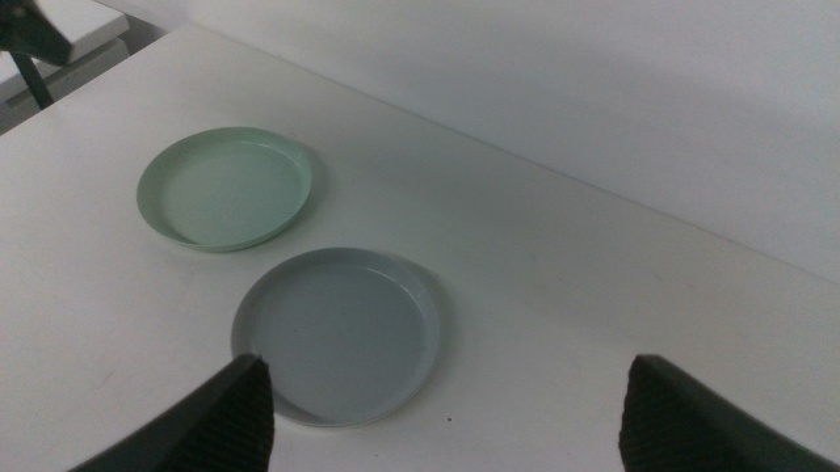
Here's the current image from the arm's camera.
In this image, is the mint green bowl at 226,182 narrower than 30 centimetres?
Yes
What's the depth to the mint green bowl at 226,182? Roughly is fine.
67 centimetres, roughly.
